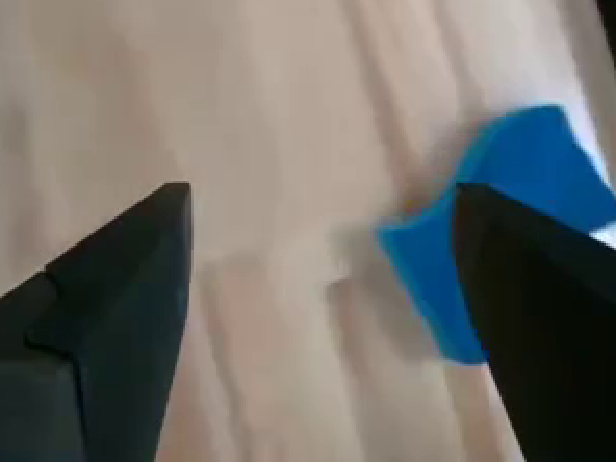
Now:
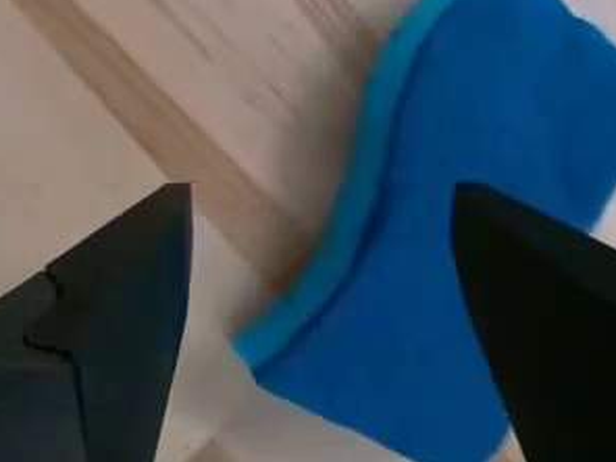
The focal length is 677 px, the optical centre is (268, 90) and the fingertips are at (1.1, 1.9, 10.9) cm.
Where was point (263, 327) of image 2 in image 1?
[400, 215]
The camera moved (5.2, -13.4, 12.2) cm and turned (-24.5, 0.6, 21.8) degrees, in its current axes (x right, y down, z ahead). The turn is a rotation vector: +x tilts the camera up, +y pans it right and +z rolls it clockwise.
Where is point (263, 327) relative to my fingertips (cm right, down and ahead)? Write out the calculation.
Match in image 1: (400, 215)
Lens distortion: small
Without the rotation = (400, 215) rotated by (24.5, -0.6, -21.8) degrees = (378, -131)
Parallax in y = -131 − 327 = -458 px
Pixels from centre = -131 − 90 = -221 px
Depth = (focal length × move down − pixels from centre × move ahead) / parallax = (677 × (-13.4) − (-221) × 12.2) / (-458) = (-9071.8 − (-2696.2)) / (-458) = -6375.6 / (-458) = 13.9 cm
Right of the camera = (x − centre x) × depth / focal length = (263 − 268) × 13.9 / 677 = -0.1 cm
Down from the camera = (y − centre y) × depth / focal length = (327 − 90) × 13.9 / 677 = 4.9 cm
Offset = (right, down, depth) − fingertips = (-0.1, 4.9, 13.9) − (1.1, 1.9, 10.9) = (-1.2, 3.0, 3.0) cm
If I closed now, would that point be between the fingertips? no
